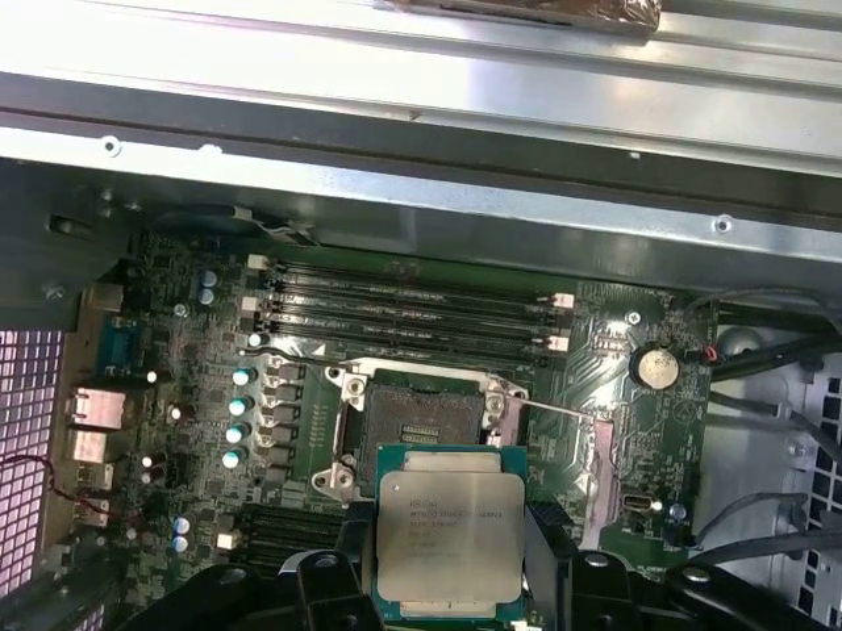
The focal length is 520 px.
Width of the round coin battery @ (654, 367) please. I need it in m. My estimate is 0.024 metres.
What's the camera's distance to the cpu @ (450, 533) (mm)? Close to 152 millimetres.
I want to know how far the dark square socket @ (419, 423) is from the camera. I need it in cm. Its depth is about 26.3 centimetres.
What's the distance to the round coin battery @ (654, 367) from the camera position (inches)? Maybe 10.2 inches.
